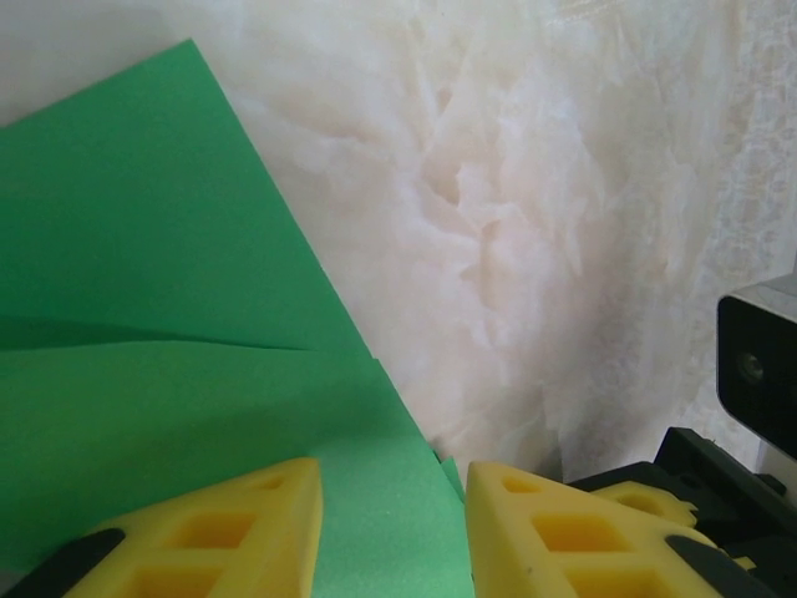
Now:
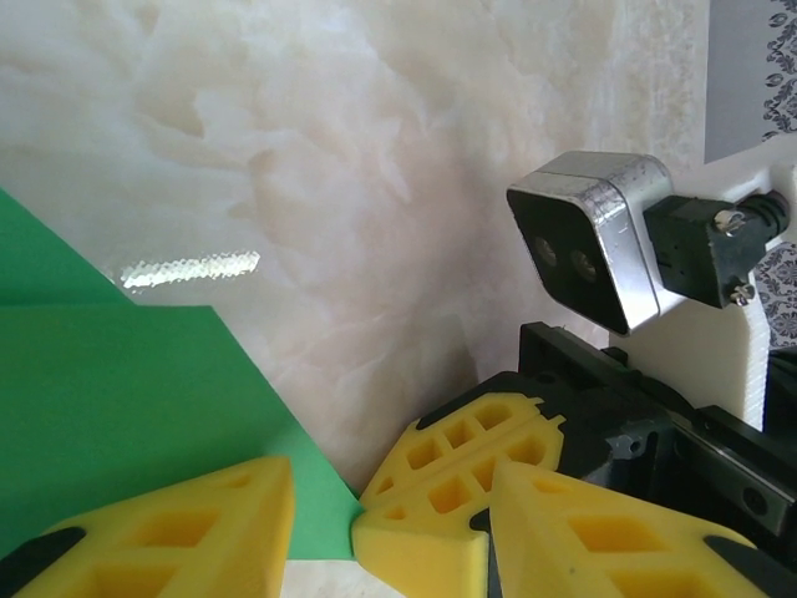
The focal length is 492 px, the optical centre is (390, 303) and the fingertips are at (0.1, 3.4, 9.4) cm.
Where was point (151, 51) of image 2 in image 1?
[440, 128]
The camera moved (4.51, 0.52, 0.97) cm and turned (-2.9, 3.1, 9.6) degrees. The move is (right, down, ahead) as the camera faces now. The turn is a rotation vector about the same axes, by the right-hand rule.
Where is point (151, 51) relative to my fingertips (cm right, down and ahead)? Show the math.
Match in image 1: (440, 128)
Lens distortion: small
With the camera's turn undone = (440, 128) rotated by (2.9, -3.1, -9.6) degrees = (382, 96)
Disparity in x = 382 - 151 = 231 px
Pixels from centre = 382 - 390 = -8 px
Depth = (focal length * move right - pixels from centre * move ahead) / disparity = (492 * 4.51 - (-8) * 0.97) / 231 = (2218.92 - (-7.76)) / 231 = 2226.68 / 231 = 9.6 cm
Right of the camera = (x - centre x) * depth / focal length = (151 - 390) * 9.6 / 492 = -4.7 cm
Down from the camera = (y - centre y) * depth / focal length = (51 - 303) * 9.6 / 492 = -4.9 cm
From the fingertips = (right, down, depth) - fingertips = (-4.7, -4.9, 9.6) - (0.1, 3.4, 9.4) = (-4.8, -8.3, 0.2) cm
Between the fingers? no
